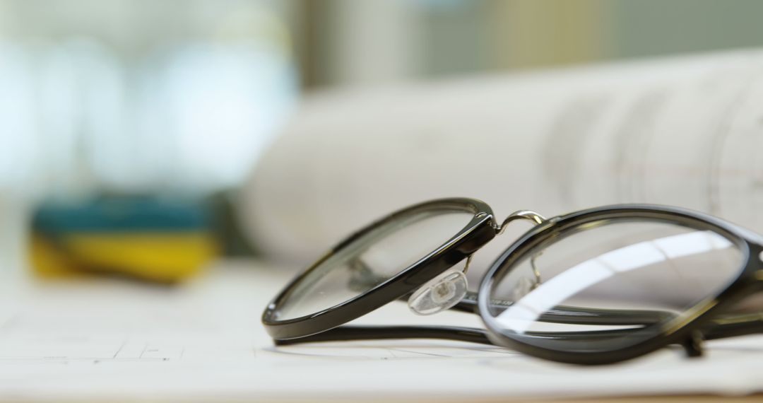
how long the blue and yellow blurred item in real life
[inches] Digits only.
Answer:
2.7
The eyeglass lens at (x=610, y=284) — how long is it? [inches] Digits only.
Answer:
1.9
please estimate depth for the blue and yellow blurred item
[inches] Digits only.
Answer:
16.4
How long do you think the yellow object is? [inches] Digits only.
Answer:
2.7
